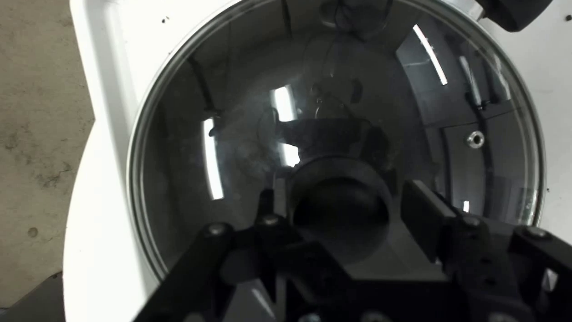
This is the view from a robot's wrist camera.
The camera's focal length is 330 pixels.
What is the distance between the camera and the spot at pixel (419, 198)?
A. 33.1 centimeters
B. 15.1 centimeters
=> B.
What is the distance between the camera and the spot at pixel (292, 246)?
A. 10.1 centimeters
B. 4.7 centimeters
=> A.
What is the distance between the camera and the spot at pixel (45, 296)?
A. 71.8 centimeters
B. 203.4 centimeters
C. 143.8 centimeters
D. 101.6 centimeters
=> D.
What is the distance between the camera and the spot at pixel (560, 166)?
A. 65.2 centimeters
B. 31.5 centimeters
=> B.
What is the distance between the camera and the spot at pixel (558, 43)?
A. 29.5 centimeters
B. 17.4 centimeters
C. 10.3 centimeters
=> A.
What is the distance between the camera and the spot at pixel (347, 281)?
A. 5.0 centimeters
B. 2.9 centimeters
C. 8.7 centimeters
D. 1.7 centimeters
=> C.
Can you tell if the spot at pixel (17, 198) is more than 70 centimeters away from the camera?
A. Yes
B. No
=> A.
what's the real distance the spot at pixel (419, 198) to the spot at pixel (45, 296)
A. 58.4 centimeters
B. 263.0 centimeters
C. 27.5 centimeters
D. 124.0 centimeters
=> D.
